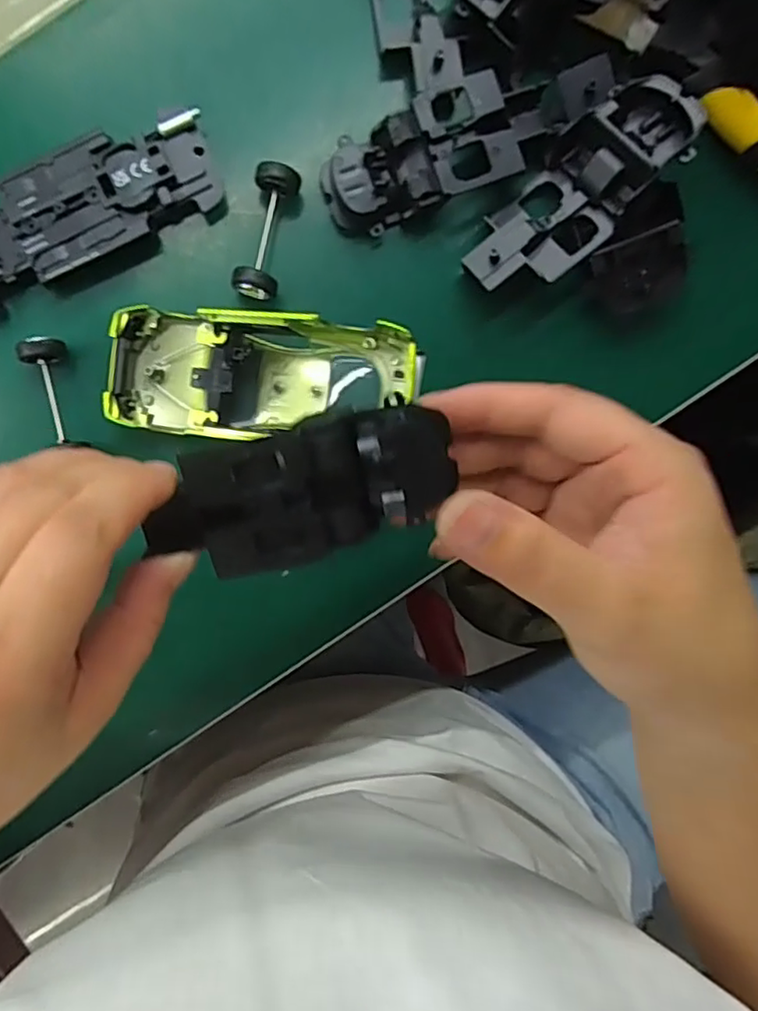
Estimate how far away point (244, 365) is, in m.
0.247
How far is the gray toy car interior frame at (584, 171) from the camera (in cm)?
26.0
